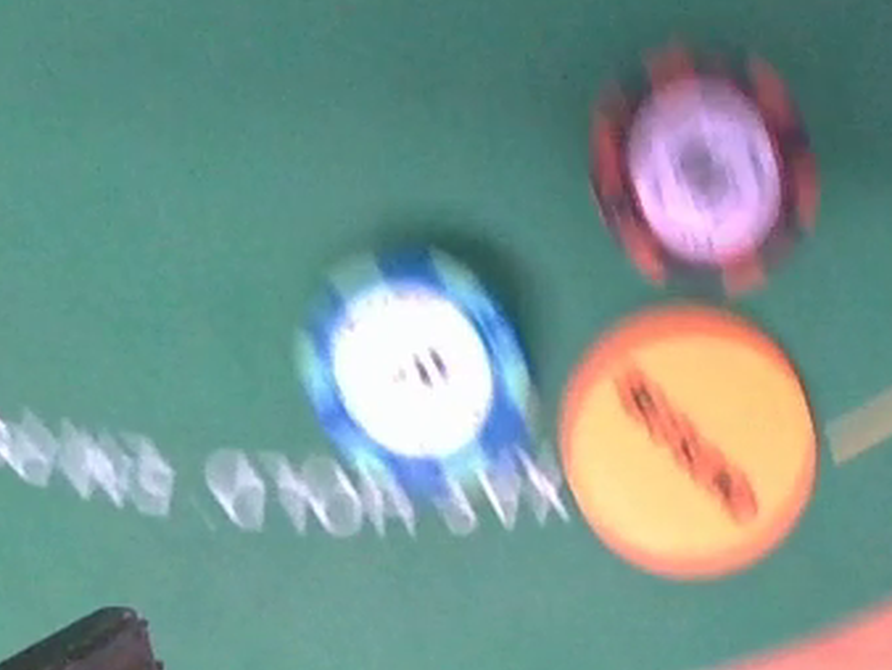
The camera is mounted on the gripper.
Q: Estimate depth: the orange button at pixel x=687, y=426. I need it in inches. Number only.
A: 7.9
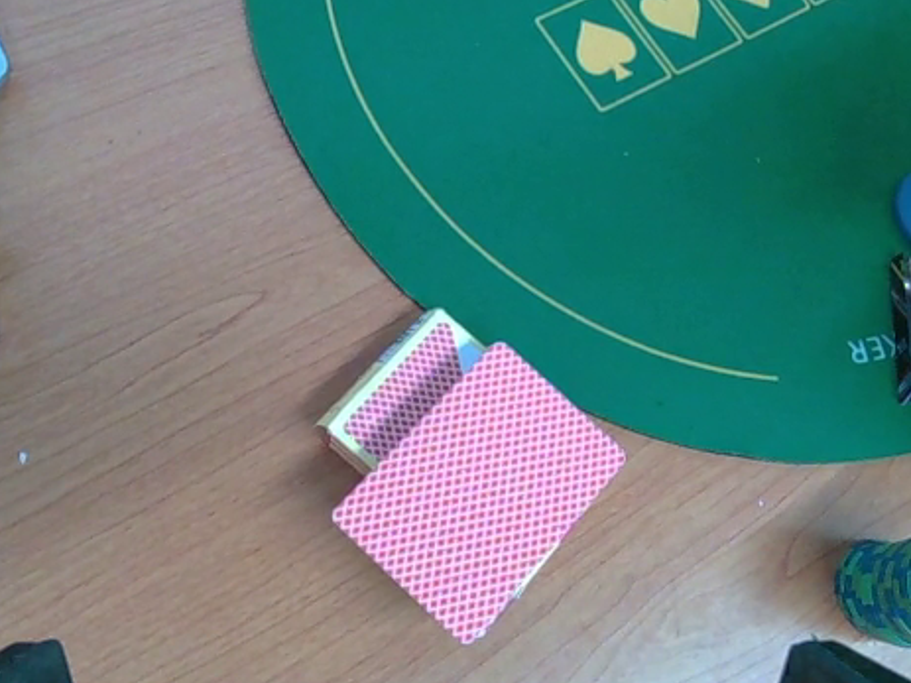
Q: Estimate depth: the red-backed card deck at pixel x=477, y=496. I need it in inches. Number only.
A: 10.5
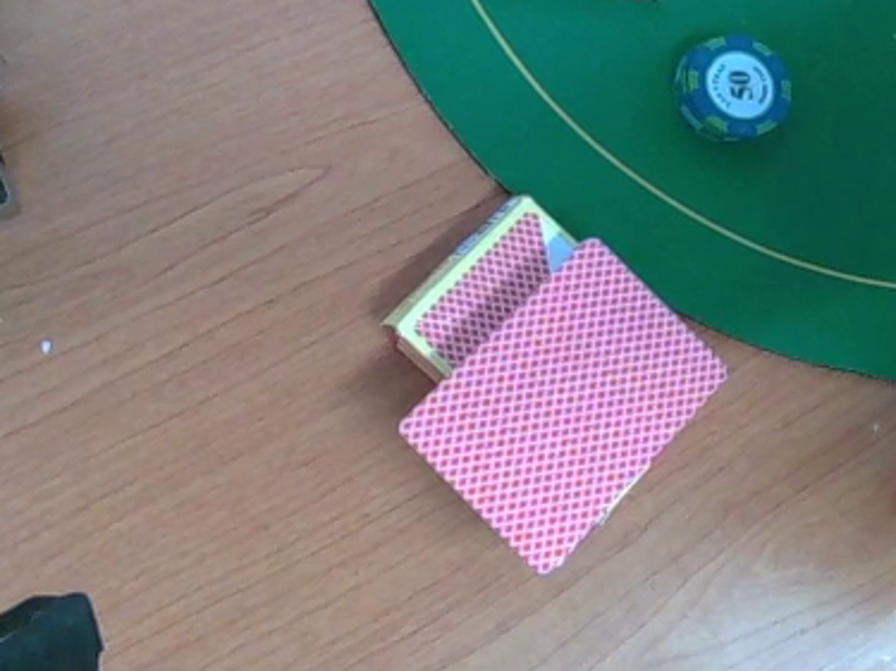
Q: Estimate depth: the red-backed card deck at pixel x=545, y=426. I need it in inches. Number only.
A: 11.4
